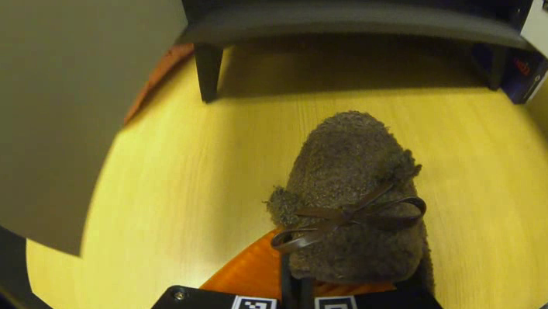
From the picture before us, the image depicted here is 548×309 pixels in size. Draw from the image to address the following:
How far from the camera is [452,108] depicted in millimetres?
293

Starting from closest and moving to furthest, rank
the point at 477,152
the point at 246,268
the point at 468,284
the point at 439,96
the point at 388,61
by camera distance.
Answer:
the point at 246,268 < the point at 468,284 < the point at 477,152 < the point at 439,96 < the point at 388,61

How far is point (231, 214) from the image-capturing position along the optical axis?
253 millimetres

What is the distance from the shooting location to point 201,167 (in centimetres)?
29.0

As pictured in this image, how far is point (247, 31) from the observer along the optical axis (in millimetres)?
201

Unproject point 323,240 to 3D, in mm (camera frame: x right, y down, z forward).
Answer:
(22, 45, 107)

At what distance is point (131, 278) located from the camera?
0.22 m

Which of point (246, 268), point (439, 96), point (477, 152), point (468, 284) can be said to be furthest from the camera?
point (439, 96)

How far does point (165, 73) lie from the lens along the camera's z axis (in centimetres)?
40.3

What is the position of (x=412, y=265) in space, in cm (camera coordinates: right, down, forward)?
(5.9, 5.9, 8.8)

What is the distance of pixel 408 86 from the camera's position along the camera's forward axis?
1.065ft

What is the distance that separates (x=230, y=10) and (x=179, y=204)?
0.25 meters

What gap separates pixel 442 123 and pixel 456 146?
1.68 inches

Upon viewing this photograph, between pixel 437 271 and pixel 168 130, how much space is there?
1.258 ft

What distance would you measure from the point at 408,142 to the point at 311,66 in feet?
0.68

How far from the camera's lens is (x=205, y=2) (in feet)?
0.81

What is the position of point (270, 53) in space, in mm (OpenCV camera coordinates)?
(-10, -202, 404)

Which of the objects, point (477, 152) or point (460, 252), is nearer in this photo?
point (460, 252)

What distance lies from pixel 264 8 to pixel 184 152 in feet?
0.71

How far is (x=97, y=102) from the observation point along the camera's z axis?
0.11 metres

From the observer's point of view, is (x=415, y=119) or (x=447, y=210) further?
(x=415, y=119)

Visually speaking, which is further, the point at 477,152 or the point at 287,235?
the point at 477,152
